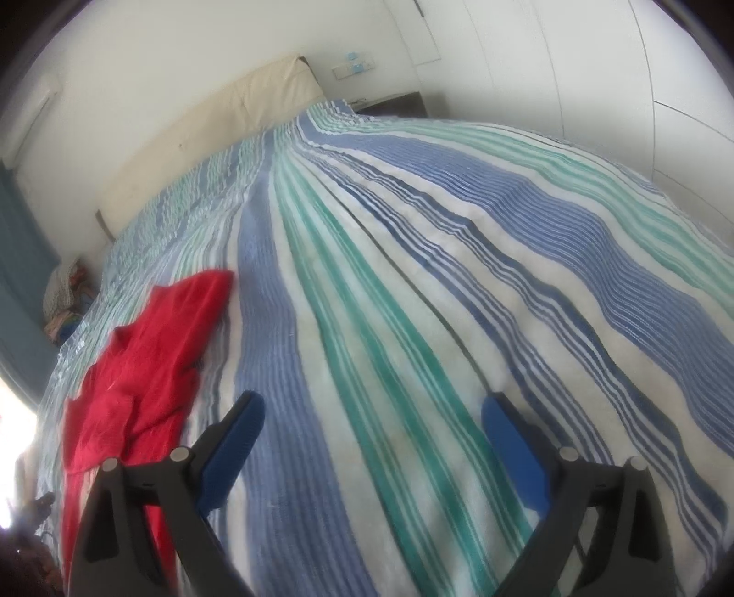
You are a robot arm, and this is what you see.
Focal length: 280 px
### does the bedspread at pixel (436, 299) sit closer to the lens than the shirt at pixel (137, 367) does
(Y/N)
Y

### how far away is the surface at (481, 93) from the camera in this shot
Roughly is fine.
99 cm

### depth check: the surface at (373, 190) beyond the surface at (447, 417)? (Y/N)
Y

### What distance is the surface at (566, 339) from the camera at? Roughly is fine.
10 cm

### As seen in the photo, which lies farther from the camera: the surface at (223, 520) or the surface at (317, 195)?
the surface at (317, 195)

